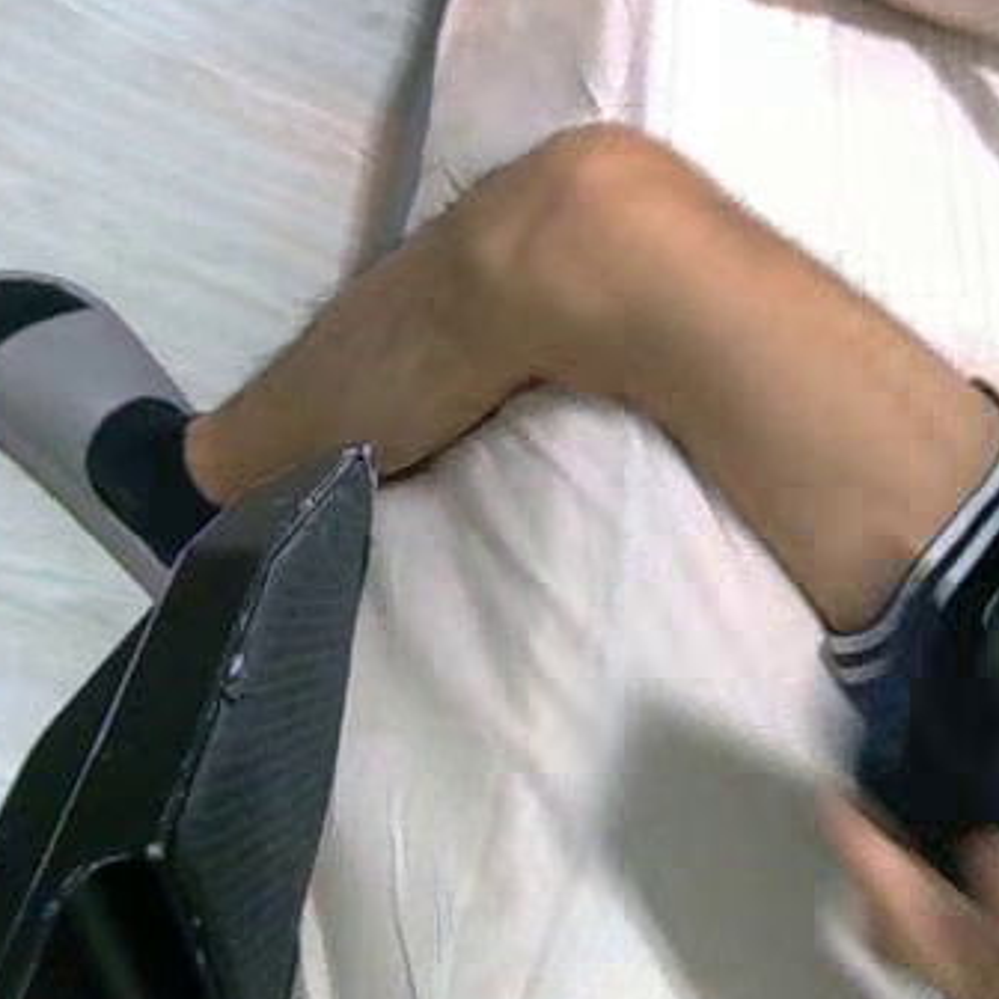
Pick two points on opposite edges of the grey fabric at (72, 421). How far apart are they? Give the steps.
Real size ≈ 8.7 cm
Endpoints: (28, 469), (144, 346)
Size in pixels = √((144 − 28)² + (469 − 346)²) = 169 px
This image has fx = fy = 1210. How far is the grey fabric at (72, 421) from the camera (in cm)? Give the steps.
Depth = focal length × real size ÷ size in pixels = 1210 × 8.7 ÷ 169 = 62.3 cm
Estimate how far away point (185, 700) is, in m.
0.076
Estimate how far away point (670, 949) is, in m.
0.354
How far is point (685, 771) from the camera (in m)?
0.382
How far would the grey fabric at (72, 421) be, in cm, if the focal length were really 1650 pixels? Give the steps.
Depth = focal length × real size ÷ size in pixels = 1650 × 8.7 ÷ 169 = 84.9 cm
